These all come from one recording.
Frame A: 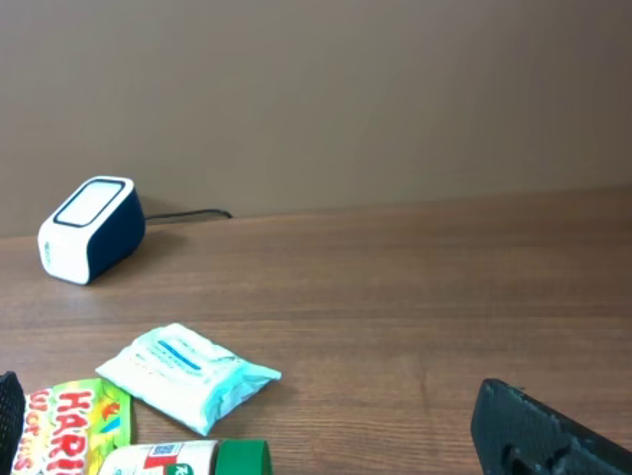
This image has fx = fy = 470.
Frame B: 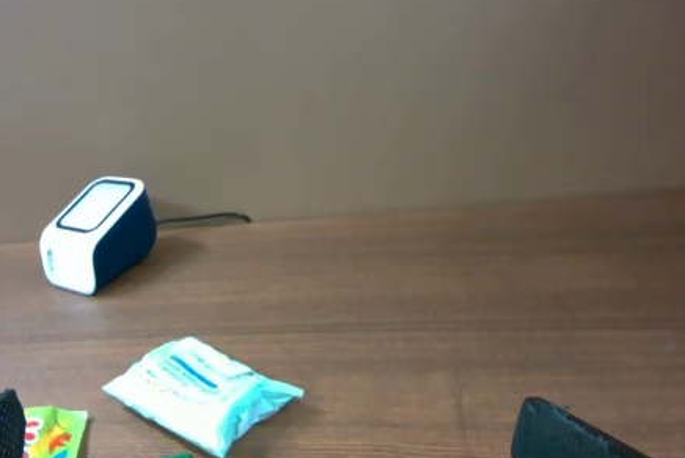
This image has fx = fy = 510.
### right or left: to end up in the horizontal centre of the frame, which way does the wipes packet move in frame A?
right

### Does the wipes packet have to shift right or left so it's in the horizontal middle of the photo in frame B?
right

